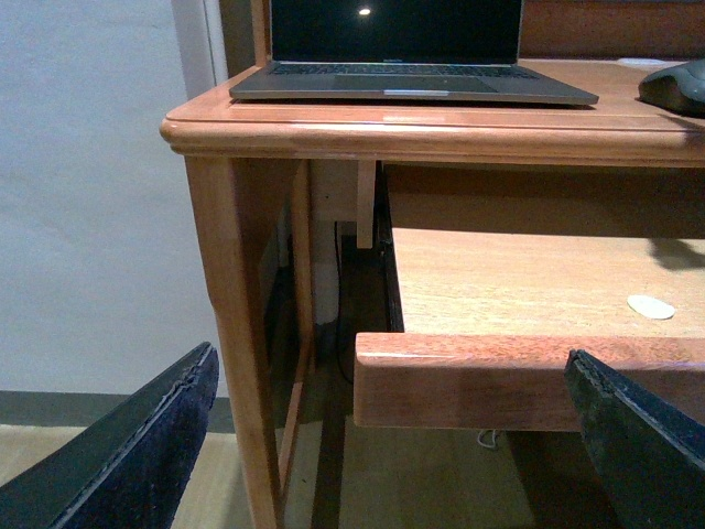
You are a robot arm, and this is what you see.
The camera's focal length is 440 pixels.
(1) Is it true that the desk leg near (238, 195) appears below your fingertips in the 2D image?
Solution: No.
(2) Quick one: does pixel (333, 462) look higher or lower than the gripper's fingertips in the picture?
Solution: Lower.
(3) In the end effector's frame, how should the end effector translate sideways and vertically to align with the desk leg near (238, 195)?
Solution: Left: 9.7 cm, down: 5.1 cm.
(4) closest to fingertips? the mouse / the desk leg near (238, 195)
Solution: The desk leg.
